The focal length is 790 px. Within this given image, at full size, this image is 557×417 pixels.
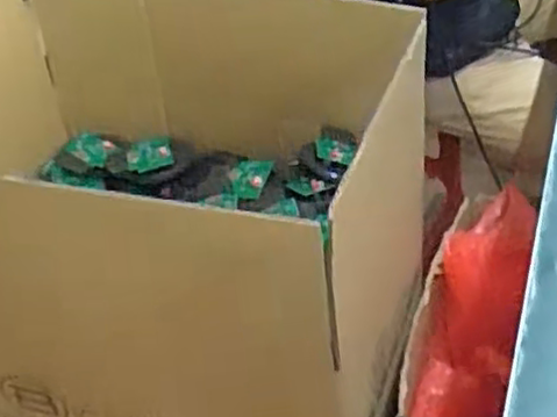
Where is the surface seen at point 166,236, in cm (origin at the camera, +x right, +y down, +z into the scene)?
(-8.7, 2.2, 66.5)

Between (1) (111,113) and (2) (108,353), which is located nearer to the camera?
(2) (108,353)

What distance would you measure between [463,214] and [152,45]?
1.496ft

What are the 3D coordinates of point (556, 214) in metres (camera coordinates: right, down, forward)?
(0.184, 0.004, 0.506)

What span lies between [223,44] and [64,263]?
1.289ft

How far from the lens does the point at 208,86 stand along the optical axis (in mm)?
1079

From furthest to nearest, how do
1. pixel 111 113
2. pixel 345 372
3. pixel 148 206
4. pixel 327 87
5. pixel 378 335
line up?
1. pixel 111 113
2. pixel 327 87
3. pixel 378 335
4. pixel 345 372
5. pixel 148 206

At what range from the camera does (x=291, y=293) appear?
69.2 cm

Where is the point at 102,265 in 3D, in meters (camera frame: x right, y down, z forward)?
(-0.145, 0.047, 0.714)

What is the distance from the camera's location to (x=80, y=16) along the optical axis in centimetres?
105.6

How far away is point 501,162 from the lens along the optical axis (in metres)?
1.055

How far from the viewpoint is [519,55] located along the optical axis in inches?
40.79

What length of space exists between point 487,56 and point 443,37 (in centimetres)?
8.2

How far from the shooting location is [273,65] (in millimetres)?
1019

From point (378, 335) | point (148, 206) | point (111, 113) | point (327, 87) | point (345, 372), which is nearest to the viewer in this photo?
point (148, 206)

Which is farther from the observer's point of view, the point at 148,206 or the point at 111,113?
the point at 111,113

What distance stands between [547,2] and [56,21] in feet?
2.349

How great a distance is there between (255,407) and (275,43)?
1.419 feet

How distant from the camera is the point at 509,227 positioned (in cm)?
92.2

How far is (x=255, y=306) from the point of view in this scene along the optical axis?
0.719m

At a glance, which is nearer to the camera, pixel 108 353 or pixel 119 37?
pixel 108 353

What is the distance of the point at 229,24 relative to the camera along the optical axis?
3.186 ft

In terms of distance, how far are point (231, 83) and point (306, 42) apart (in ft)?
0.472
